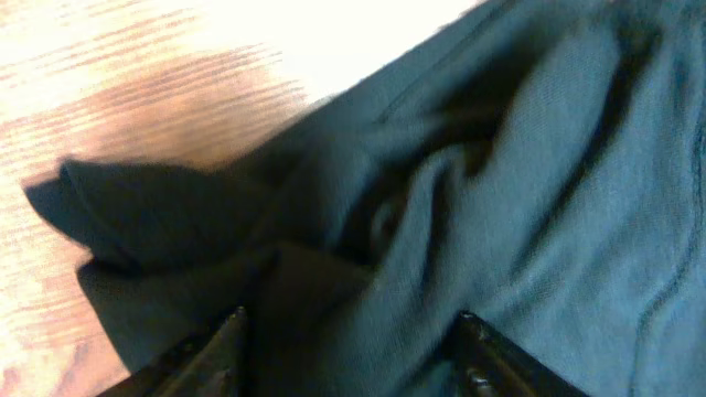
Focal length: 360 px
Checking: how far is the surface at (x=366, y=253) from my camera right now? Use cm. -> about 11.6 centimeters
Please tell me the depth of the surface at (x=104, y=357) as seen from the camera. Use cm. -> about 15.1 centimeters
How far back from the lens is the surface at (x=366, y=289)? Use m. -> about 0.096 meters
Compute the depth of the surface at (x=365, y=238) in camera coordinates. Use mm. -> about 118 millimeters
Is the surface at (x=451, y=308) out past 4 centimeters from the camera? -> yes
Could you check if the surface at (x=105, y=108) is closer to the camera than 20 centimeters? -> yes
